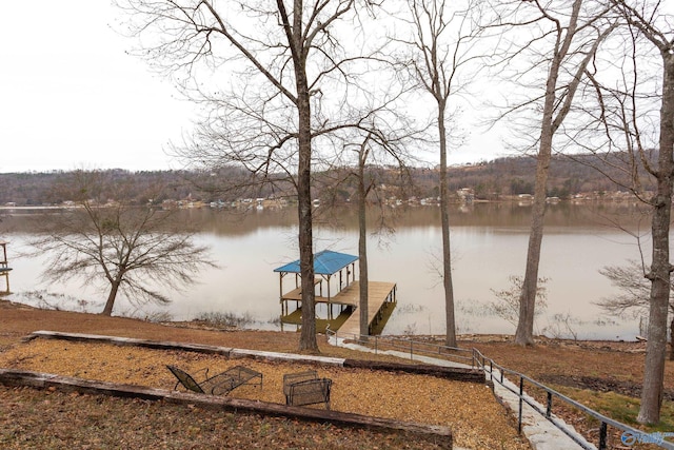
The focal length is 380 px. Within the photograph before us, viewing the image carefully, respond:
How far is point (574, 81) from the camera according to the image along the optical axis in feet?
23.3

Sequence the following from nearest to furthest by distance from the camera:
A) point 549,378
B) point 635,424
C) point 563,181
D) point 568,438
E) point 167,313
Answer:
1. point 568,438
2. point 635,424
3. point 549,378
4. point 167,313
5. point 563,181

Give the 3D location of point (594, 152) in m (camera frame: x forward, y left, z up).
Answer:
(5.65, -3.78, 1.07)

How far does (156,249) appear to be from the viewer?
16453 millimetres

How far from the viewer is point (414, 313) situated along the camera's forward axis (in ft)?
61.7

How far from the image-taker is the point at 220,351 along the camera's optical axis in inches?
274

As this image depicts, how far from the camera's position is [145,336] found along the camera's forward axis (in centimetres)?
1008

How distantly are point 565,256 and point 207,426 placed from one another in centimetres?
2762

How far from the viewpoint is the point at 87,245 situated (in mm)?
16375

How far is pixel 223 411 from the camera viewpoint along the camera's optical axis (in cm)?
462

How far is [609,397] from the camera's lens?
6.61 m

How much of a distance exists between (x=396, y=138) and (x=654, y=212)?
14.5ft

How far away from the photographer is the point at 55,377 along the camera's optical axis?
5.27 m

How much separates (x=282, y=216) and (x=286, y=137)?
280cm

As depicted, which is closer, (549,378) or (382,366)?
(382,366)

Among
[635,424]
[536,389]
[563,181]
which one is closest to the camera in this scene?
[635,424]

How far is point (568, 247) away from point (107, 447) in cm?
3205

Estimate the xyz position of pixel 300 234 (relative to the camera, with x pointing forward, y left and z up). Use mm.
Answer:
(7855, 742, -194)

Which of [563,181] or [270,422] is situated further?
[563,181]

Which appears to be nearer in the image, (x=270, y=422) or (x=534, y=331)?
(x=270, y=422)

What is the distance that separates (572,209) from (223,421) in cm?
6447

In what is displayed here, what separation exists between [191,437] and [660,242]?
636 cm

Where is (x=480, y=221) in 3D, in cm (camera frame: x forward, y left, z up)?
(4762, -1780, 39)
